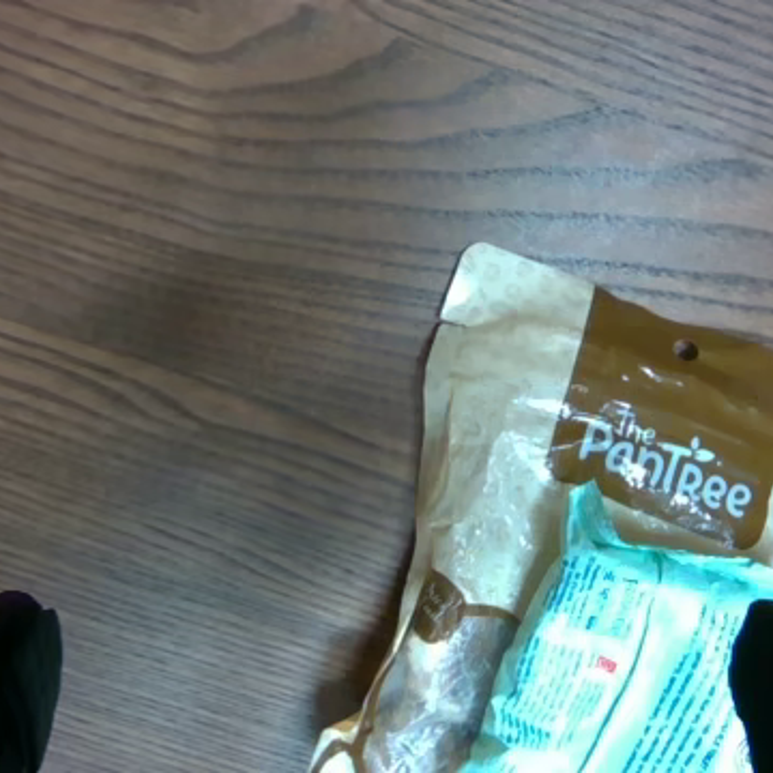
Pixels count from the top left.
Q: Which side of the fingers is the snack bag @ (731, 447) on, and how far over? A rough figure will do.
A: 0.11m right.
Q: Still short of the snack bag @ (731, 447) after the jaws advance 0.05m straight ahead?
A: Yes.
